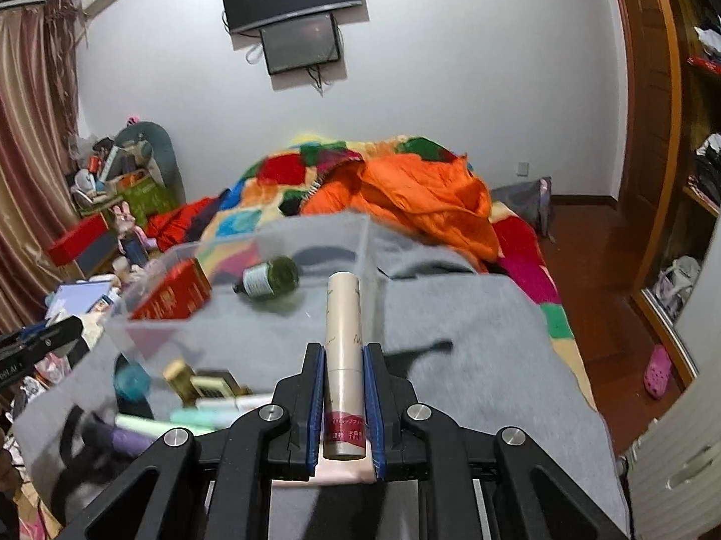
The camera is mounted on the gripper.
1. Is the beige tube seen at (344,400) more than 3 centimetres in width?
no
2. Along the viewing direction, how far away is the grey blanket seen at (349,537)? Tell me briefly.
Somewhere near 12.9 centimetres.
